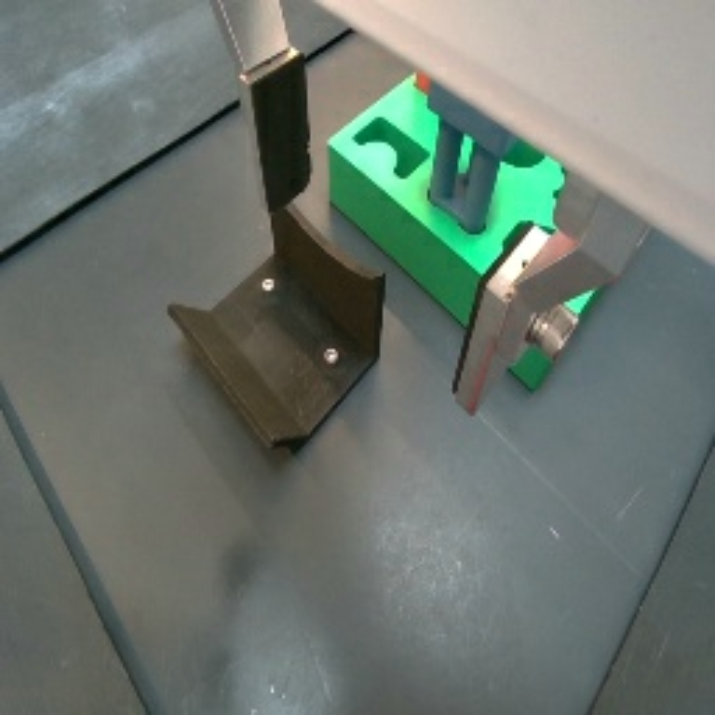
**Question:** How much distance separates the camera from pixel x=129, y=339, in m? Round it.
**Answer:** 0.35 m

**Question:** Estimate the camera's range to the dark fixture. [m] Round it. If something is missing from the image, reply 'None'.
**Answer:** 0.34 m

